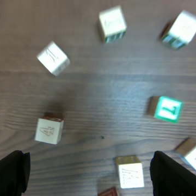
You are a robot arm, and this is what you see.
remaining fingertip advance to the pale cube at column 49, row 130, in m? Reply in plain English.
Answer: Looking down the gripper's axis, the fingertips are behind the pale cube at column 49, row 130 by 0.119 meters.
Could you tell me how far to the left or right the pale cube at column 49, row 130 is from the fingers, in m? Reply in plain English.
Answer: For the fingers to line up with the pale cube at column 49, row 130, the hand should shift 0.045 meters to the left.
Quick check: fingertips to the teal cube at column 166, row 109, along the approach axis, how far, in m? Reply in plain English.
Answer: The gripper's remaining advance to be level with the teal cube at column 166, row 109 is 0.124 meters.
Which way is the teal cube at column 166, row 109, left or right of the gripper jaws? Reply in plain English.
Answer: Relative to the end effector, the teal cube at column 166, row 109 falls on the right.
